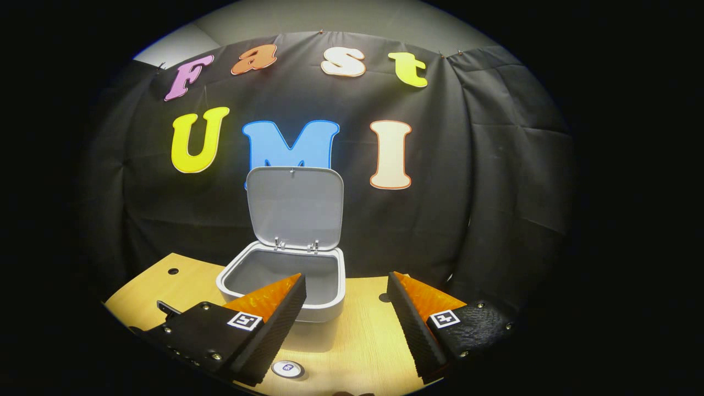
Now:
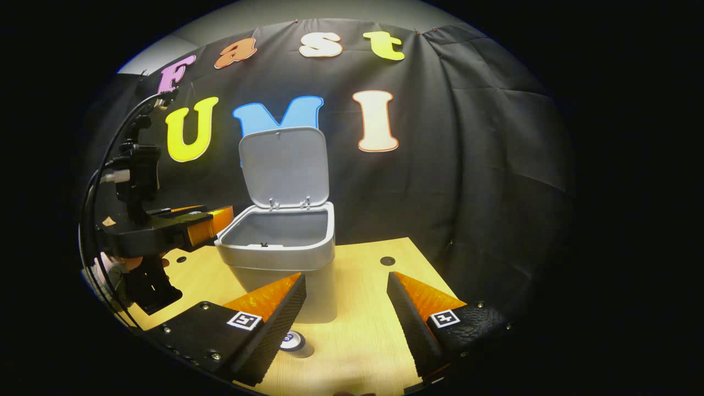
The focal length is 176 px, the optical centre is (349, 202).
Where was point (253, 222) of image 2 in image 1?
[256, 259]
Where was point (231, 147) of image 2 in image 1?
[237, 166]
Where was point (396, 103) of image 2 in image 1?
[414, 137]
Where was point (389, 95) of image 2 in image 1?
[408, 128]
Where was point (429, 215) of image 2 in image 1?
[431, 254]
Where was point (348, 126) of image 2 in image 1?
[362, 158]
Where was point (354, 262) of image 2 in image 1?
[354, 297]
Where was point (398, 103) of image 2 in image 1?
[416, 136]
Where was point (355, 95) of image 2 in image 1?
[373, 125]
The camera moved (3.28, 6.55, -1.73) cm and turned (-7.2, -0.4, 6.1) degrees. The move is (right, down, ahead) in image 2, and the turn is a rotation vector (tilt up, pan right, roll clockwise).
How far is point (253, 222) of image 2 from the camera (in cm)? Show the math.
Same point in image 1: (256, 259)
Lens distortion: too large to triangulate
Depth by eye ≈ 35.6 cm
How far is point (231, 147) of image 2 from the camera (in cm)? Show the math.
Same point in image 1: (237, 166)
Lens distortion: too large to triangulate
Depth by eye ≈ 53.4 cm
